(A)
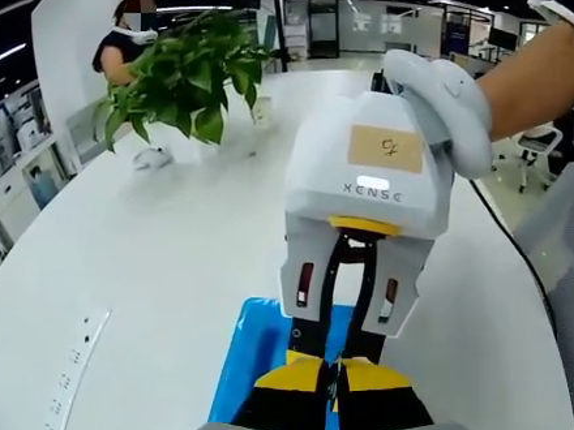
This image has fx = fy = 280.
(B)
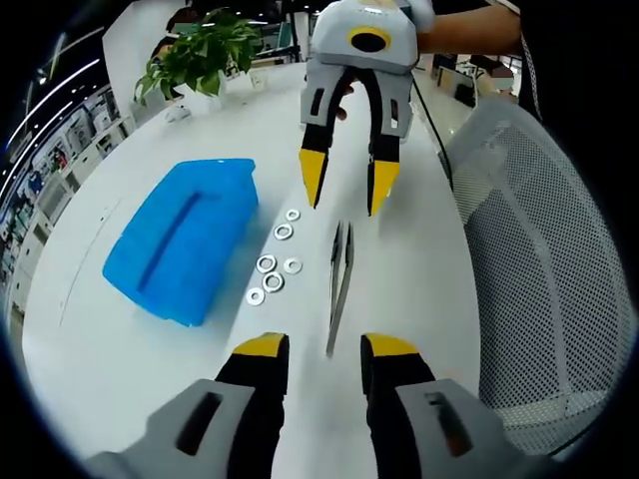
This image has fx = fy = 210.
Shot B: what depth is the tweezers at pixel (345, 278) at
17.4 cm

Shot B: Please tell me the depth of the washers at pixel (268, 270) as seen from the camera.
17.9 cm

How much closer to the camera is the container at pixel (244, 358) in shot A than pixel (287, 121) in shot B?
15.8 cm

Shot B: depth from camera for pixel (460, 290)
16.1 cm

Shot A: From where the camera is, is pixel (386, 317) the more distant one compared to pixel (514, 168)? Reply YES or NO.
NO

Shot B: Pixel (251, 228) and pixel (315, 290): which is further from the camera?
pixel (251, 228)

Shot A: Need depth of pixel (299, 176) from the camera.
9.7 cm

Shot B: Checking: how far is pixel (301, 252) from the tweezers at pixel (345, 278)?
4.7 cm

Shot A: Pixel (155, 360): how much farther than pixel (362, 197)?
16.5 cm

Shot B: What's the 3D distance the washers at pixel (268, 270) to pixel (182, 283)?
7.7 cm

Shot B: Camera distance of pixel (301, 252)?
19.1 cm

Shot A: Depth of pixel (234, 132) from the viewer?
75.2 cm

